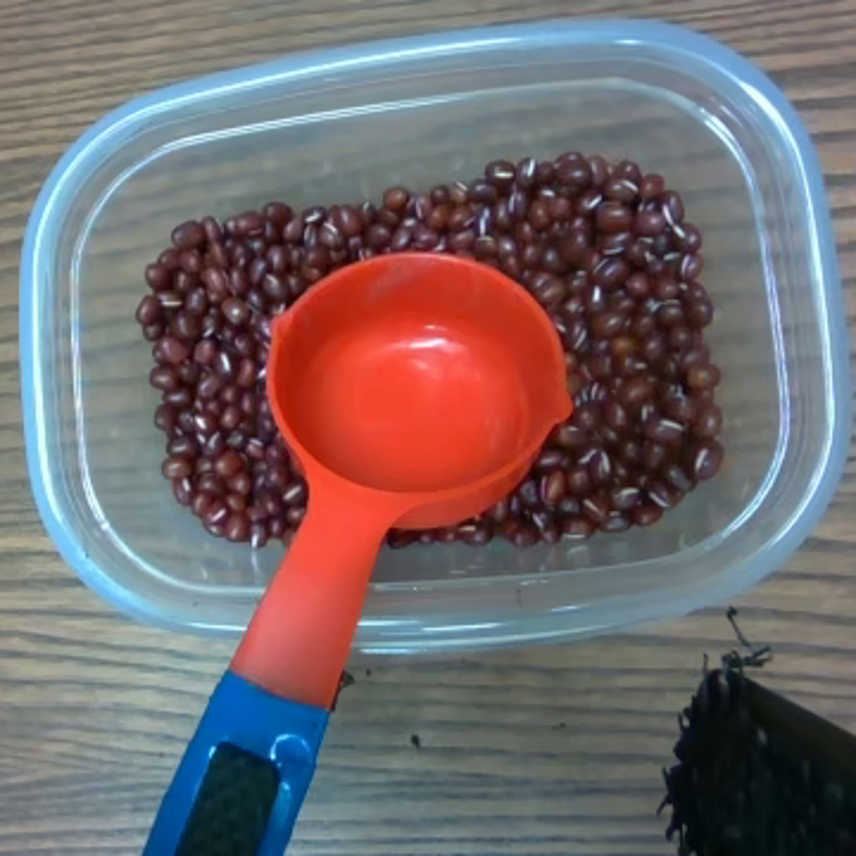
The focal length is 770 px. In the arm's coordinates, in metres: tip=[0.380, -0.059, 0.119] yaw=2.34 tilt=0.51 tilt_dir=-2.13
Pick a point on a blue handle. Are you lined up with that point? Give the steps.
Blue handle: at (257, 738)
Spot straight below the gripper: (350, 635)
Gap right in the picture ≈ -0.016 m
Gap up in the picture ≈ -0.017 m
Picture right, in the arm's axes = (cos(yaw), sin(yaw)) = (cos(2.34), sin(2.34)) = (-0.696, 0.718)
Picture up, in the arm's axes = (-sin(yaw), cos(yaw)) = (-0.718, -0.696)
Move = gap right * picture right + gap up * picture up = -0.016 * (-0.696, 0.718) + (-0.017) * (-0.718, -0.696) = (0.023, 0.000) m
New position = tip + move = (0.380, -0.059) + (0.023, 0.000) = (0.403, -0.059) m
Length of the move = sqrt(0.023^2 + 0.000^2) = 0.023 m
Lined up (within 0.02 m)? 0.023 >= 0.02, so no
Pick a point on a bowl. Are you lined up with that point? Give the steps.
Bowl: at (315, 129)
Spot straight below the gripper: (350, 635)
Gap right in the picture ≈ -0.010 m
Gap up in the picture ≈ 0.103 m
Picture right, in the arm's axes = (cos(yaw), sin(yaw)) = (cos(2.34), sin(2.34)) = (-0.696, 0.718)
Picture up, in the arm's axes = (-sin(yaw), cos(yaw)) = (-0.718, -0.696)
Move = gap right * picture right + gap up * picture up = -0.010 * (-0.696, 0.718) + 0.103 * (-0.718, -0.696) = (-0.067, -0.079) m
New position = tip + move = (0.380, -0.059) + (-0.067, -0.079) = (0.313, -0.138) m
Length of the move = sqrt((-0.067)^2 + (-0.079)^2) = 0.104 m
Lined up (within 0.02 m)? 0.104 >= 0.02, so no
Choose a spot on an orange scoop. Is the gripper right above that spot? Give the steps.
Orange scoop: at (414, 384)
Spot straight below the gripper: (350, 635)
Gap right in the picture ≈ 0.010 m
Gap up in the picture ≈ 0.051 m
Picture right, in the arm's axes = (cos(yaw), sin(yaw)) = (cos(2.34), sin(2.34)) = (-0.696, 0.718)
Picture up, in the arm's axes = (-sin(yaw), cos(yaw)) = (-0.718, -0.696)
Move = gap right * picture right + gap up * picture up = 0.010 * (-0.696, 0.718) + 0.051 * (-0.718, -0.696) = (-0.044, -0.028) m
New position = tip + move = (0.380, -0.059) + (-0.044, -0.028) = (0.336, -0.087) m
Length of the move = sqrt((-0.044)^2 + (-0.028)^2) = 0.052 m
Lined up (within 0.02 m)? 0.052 >= 0.02, so no
